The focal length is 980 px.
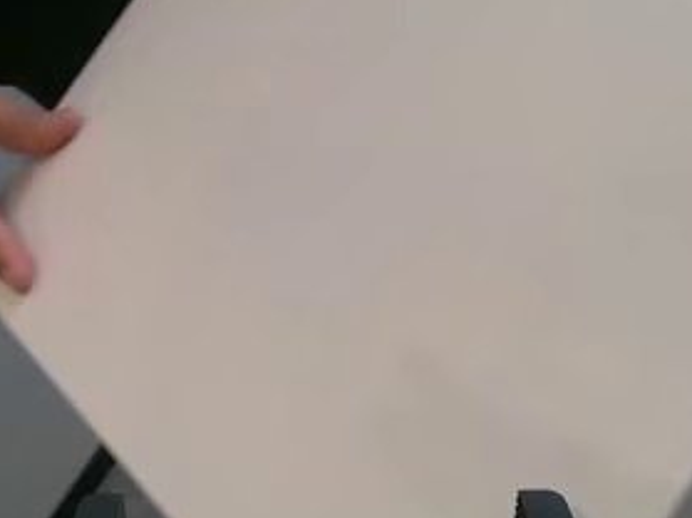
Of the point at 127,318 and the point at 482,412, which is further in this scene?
the point at 127,318

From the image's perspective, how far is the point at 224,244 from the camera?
317 mm

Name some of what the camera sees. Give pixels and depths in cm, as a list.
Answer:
- table (517, 167): 24.5 cm

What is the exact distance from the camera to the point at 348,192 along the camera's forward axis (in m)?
0.288

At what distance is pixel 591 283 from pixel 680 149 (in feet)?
0.114

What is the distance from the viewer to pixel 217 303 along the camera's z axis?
0.995 ft

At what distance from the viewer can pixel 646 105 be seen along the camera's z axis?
0.229 m

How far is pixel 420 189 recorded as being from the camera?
0.267m

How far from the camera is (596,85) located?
242 mm

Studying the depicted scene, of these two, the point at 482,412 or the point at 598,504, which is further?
the point at 482,412

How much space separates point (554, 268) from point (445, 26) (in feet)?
0.339

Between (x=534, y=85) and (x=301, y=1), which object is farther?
(x=301, y=1)

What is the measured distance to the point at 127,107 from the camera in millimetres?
425

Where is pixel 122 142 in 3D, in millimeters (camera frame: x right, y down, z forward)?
(-95, -50, 408)

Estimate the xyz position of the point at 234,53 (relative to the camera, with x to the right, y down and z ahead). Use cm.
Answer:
(-4.4, -8.1, 38.4)

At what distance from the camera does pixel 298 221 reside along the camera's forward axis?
0.976 ft

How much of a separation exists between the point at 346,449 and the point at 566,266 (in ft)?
0.222

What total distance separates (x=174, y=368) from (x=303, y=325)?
0.174ft
